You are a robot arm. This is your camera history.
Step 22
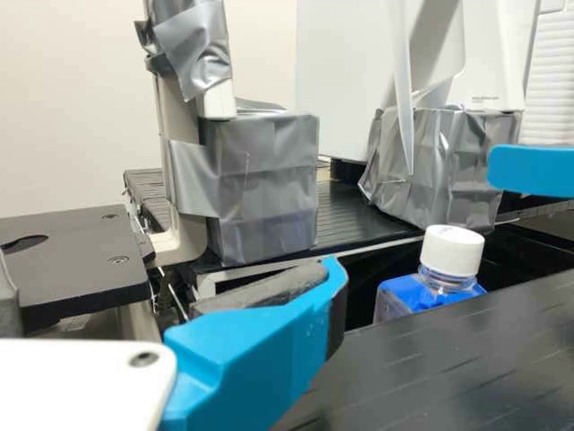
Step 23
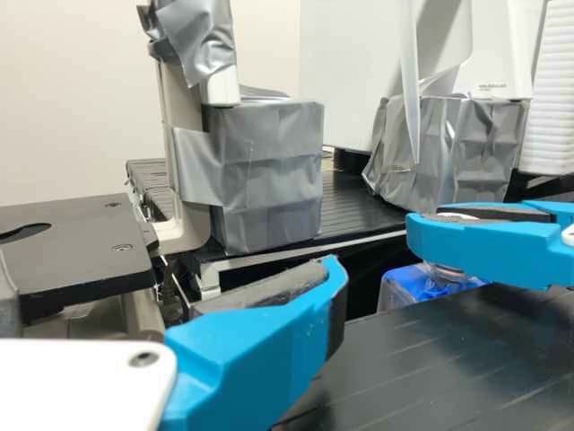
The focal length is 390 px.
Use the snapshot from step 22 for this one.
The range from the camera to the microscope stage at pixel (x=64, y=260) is 10.1 inches.
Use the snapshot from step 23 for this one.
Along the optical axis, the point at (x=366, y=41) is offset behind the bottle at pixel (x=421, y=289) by 8.1 inches.
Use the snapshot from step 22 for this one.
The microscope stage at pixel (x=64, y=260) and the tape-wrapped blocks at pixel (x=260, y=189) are 5.5 inches apart.
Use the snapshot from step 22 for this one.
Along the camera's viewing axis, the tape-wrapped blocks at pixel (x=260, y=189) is 11.8 inches out.
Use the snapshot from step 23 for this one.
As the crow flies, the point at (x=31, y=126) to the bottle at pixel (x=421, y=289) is 37.6 inches.
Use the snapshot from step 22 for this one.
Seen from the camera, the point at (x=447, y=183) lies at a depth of 14.3 inches.
